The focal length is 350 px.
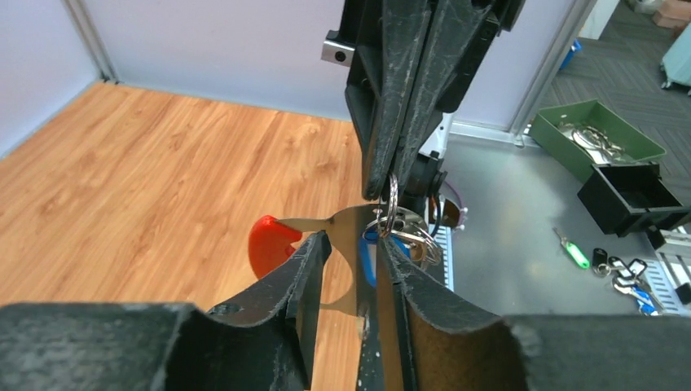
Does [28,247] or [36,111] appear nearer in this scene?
[28,247]

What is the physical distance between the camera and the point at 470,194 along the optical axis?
693mm

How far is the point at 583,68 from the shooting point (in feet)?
9.752

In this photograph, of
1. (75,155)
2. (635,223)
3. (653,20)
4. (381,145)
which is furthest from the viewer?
(653,20)

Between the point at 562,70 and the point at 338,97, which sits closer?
the point at 338,97

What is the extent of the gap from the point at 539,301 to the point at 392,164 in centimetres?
53.3

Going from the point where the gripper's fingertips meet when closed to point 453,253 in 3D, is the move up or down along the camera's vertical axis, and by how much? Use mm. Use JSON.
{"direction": "down", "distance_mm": 75}

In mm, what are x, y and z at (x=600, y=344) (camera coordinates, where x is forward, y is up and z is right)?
(32, -13, 23)

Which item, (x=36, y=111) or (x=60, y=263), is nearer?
(x=60, y=263)

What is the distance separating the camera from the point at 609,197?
628mm

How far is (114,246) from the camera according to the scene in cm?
55.0

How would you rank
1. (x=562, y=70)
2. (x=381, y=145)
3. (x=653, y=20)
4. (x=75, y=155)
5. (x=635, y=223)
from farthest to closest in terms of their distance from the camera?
(x=653, y=20) → (x=562, y=70) → (x=75, y=155) → (x=635, y=223) → (x=381, y=145)

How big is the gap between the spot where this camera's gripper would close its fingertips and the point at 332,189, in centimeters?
52.4

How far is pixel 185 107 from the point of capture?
79.7 cm

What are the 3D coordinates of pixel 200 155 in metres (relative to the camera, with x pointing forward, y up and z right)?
(0.698, 0.085, -0.300)

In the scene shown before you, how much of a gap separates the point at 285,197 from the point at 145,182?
0.259 metres

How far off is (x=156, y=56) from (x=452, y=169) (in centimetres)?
74.0

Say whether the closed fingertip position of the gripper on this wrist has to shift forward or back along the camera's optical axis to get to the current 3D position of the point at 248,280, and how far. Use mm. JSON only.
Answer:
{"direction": "forward", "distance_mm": 384}

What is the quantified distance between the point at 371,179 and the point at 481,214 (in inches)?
22.90

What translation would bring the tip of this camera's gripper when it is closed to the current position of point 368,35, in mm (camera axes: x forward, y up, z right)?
(13, 93, 9)

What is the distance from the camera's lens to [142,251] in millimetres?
549

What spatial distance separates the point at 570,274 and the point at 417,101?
59.7cm

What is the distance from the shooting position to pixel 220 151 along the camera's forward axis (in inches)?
28.05

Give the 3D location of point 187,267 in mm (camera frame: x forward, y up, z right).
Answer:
(538, -105, -252)

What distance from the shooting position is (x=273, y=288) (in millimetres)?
87

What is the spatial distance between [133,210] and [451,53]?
0.627 metres

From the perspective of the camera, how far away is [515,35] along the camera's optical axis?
2.244 ft
